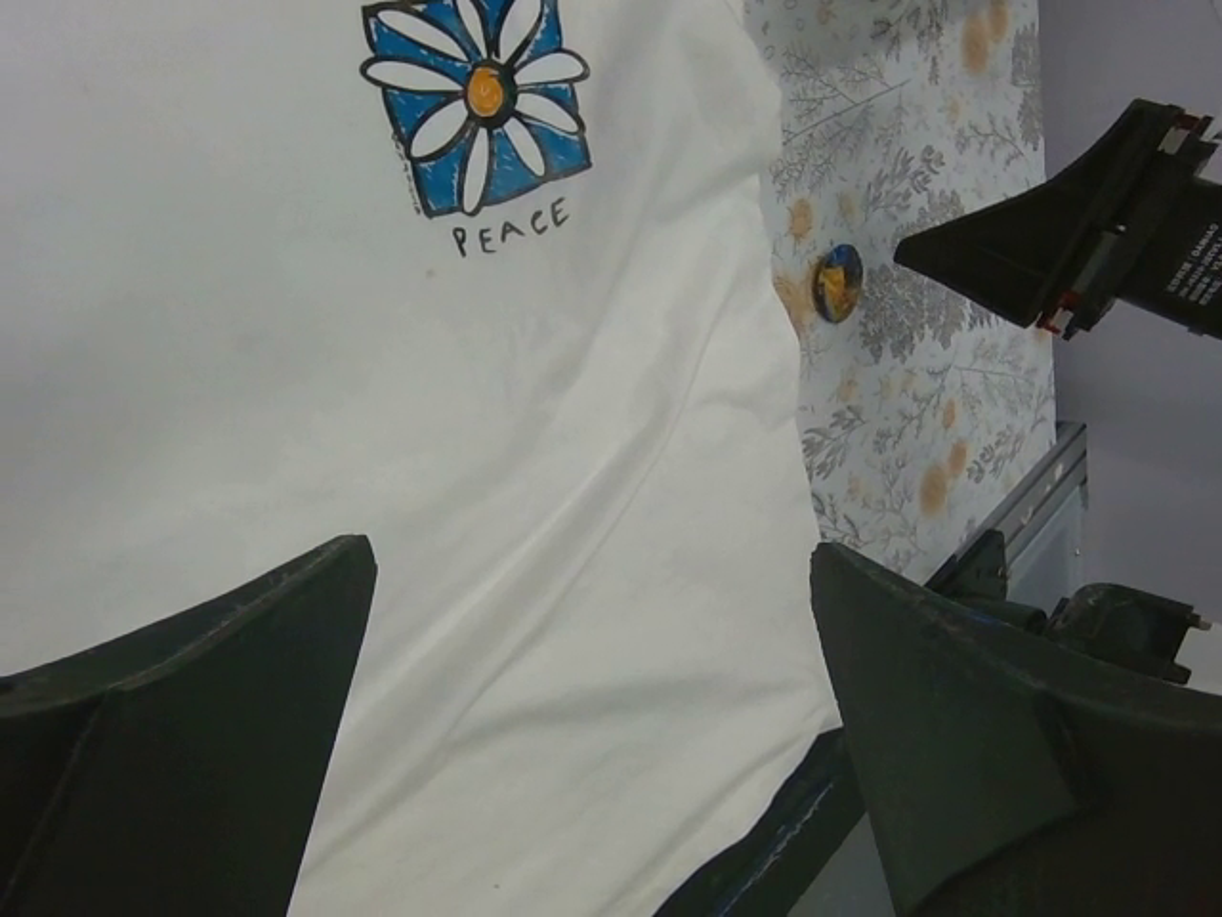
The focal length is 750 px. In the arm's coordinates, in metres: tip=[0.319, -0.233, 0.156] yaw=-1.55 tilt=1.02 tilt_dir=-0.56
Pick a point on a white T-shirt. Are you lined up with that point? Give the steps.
White T-shirt: pixel (405, 276)
Spot straight below the gripper: (327, 494)
Error right in the picture ≈ 0.028 m
Error up in the picture ≈ 0.073 m
Picture right, in the arm's axes = (cos(yaw), sin(yaw)) = (cos(-1.55), sin(-1.55)) = (0.021, -1.000)
Picture up, in the arm's axes = (-sin(yaw), cos(yaw)) = (1.000, 0.021)
Move = error right · picture right + error up · picture up = 0.028 · (0.021, -1.000) + 0.073 · (1.000, 0.021) = (0.074, -0.026) m
Goal = tip + move = (0.319, -0.233) + (0.074, -0.026) = (0.393, -0.259) m
Distance to move = √(0.074² + (-0.026)²) = 0.078 m
Lined up (within 0.02 m)? 0.078 ≥ 0.02, so no
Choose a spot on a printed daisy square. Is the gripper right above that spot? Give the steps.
Printed daisy square: pixel (478, 77)
Spot straight below the gripper: (327, 494)
Error right in the picture ≈ 0.053 m
Error up in the picture ≈ 0.145 m
Picture right, in the arm's axes = (cos(yaw), sin(yaw)) = (cos(-1.55), sin(-1.55)) = (0.021, -1.000)
Picture up, in the arm's axes = (-sin(yaw), cos(yaw)) = (1.000, 0.021)
Move = error right · picture right + error up · picture up = 0.053 · (0.021, -1.000) + 0.145 · (1.000, 0.021) = (0.146, -0.050) m
Goal = tip + move = (0.319, -0.233) + (0.146, -0.050) = (0.465, -0.283) m
Distance to move = √(0.146² + (-0.050)²) = 0.154 m
Lined up (within 0.02 m)? 0.154 ≥ 0.02, so no
